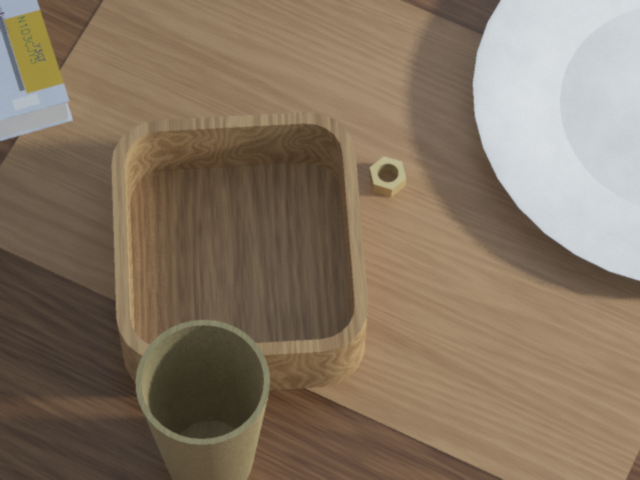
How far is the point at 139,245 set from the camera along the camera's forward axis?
1.298m

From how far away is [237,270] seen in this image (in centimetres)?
129.2

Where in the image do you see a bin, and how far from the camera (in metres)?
(243, 239), 1.301 metres

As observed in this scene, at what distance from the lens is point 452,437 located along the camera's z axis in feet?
4.112

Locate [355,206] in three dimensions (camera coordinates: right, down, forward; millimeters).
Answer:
(20, -19, 1256)

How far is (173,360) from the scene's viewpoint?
3.868 ft

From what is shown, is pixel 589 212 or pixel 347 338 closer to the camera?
pixel 347 338

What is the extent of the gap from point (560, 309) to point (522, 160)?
92 millimetres

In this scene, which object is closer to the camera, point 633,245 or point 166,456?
point 166,456

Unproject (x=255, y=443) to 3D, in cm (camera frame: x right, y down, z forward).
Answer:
(-3.4, 10.7, 119.0)

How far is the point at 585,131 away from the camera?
4.372 feet

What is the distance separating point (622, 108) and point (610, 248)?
99 mm

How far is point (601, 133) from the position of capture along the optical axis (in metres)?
1.332

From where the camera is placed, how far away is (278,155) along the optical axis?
4.302 ft

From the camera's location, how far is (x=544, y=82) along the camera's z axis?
1.343 m

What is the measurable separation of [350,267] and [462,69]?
16.9cm

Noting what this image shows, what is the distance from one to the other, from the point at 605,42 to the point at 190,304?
0.987ft
